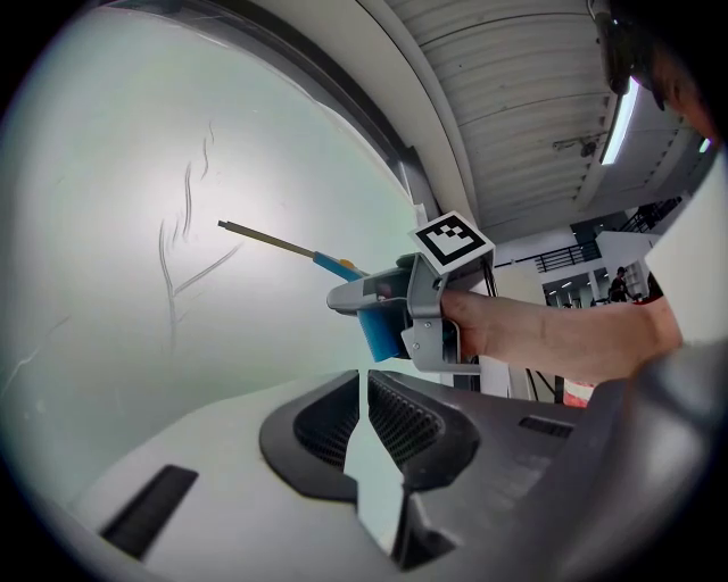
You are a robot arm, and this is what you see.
1. Taking 700 mm as the threshold, is pixel (503, 374) beyond it from the camera?
yes
2. how far between pixel (455, 218) and pixel (510, 196)
In mm, please.
2645 mm
3. For this image, determine the depth of pixel (478, 300). In mm, please.
147 mm
4. Depth to pixel (455, 218), please. In mm, please.
165 mm
5. What is the true 3D distance from pixel (478, 300) to pixel (216, 385), in mm?
263 mm
6. I need the actual distance from pixel (448, 248) to pixel (228, 364), not the on-screen one. In mm, please.
241 mm
